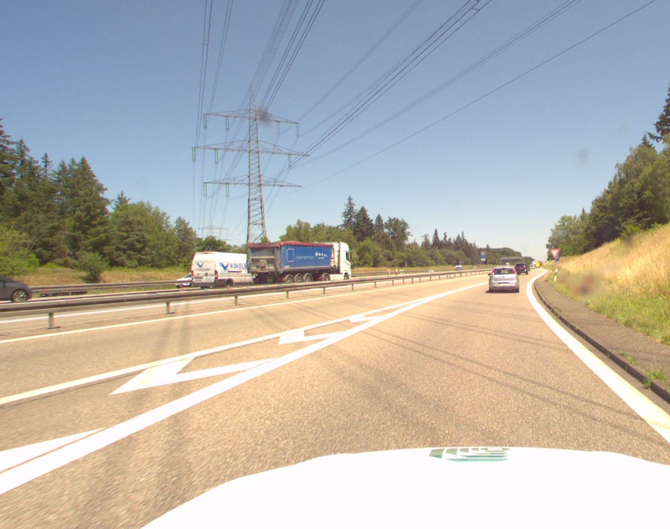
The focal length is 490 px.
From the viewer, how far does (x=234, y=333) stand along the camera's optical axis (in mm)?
12487

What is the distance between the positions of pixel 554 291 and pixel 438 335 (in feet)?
49.9

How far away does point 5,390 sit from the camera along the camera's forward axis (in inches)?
293

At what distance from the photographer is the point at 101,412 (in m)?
5.85

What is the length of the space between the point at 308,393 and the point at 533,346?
4620 mm

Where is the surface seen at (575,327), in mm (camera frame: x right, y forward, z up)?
(5426, 10250, -1424)

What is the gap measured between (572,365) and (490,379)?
1.57 meters

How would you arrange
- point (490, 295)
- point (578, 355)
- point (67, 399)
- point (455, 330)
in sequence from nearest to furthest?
point (67, 399)
point (578, 355)
point (455, 330)
point (490, 295)

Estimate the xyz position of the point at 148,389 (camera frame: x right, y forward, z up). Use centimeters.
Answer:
(-211, 677, -149)

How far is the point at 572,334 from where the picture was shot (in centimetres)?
986

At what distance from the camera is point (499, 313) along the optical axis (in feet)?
48.4

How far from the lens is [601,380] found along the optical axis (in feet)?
19.2

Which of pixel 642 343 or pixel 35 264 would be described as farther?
pixel 35 264

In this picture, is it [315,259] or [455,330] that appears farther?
[315,259]

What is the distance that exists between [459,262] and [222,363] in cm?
6077

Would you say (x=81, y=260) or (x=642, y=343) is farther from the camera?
(x=81, y=260)

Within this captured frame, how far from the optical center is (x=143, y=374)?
25.7 feet

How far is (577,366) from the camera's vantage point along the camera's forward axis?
663cm

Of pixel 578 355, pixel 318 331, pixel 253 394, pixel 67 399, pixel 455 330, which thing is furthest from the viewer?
pixel 318 331

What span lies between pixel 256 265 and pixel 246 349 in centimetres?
2443

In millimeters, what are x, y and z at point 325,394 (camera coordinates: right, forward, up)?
(-40, 6078, -1519)

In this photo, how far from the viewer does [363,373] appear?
7.02m

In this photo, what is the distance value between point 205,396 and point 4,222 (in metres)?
102
